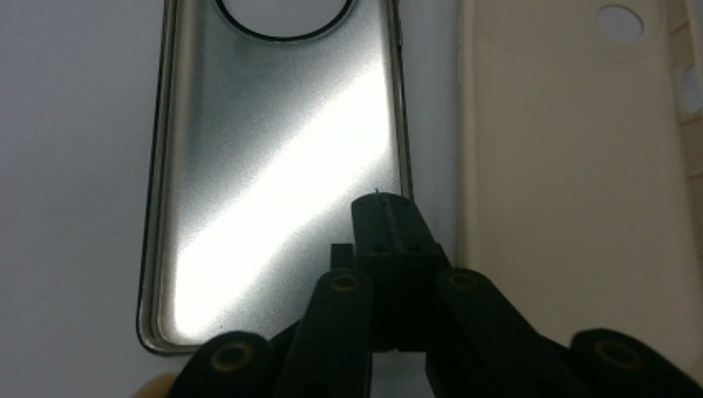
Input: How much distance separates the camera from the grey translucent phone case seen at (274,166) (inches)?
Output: 5 inches
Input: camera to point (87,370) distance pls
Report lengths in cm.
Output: 10 centimetres
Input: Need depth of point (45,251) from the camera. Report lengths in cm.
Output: 11 centimetres
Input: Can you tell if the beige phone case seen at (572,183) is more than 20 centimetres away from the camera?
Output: no
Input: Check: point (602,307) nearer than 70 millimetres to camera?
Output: no
